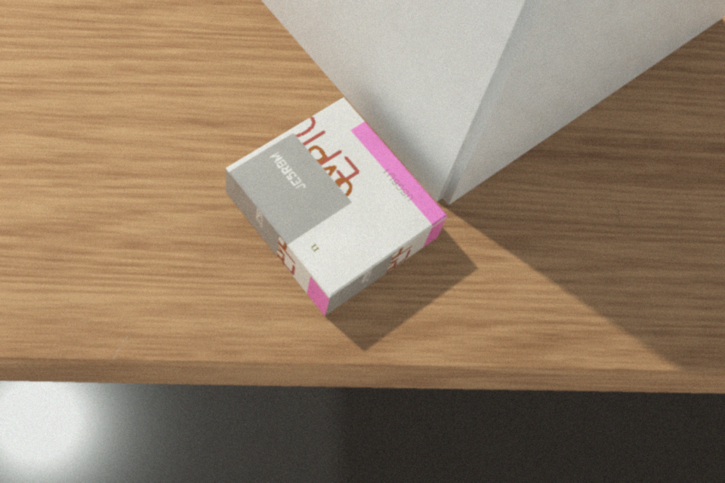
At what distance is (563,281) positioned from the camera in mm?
429

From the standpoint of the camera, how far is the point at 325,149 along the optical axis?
415 mm

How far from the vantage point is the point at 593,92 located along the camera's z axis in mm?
450

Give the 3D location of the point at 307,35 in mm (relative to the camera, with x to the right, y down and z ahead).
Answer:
(-26, -99, 452)

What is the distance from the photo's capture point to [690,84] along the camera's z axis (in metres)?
0.49

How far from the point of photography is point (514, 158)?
1.481ft

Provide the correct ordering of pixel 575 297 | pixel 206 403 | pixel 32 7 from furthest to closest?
pixel 206 403 → pixel 32 7 → pixel 575 297

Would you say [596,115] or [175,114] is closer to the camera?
[175,114]

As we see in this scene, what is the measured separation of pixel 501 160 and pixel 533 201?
2.6cm

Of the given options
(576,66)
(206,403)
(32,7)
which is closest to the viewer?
(576,66)

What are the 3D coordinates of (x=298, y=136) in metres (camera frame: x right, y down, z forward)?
(-0.028, -0.046, 0.416)

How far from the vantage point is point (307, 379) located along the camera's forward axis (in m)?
0.41

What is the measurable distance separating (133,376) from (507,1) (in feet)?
0.72

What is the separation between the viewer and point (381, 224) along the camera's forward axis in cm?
40.3

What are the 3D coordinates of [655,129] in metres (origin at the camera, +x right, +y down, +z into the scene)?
(0.146, -0.056, 0.471)

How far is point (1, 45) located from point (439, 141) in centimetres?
21.1

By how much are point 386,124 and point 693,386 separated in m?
0.19

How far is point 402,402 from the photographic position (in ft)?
3.97

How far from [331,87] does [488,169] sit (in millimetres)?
87

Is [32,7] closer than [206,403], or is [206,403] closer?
[32,7]

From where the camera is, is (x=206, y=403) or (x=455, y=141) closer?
(x=455, y=141)

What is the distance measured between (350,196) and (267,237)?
0.04 m

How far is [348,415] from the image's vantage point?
1193 millimetres
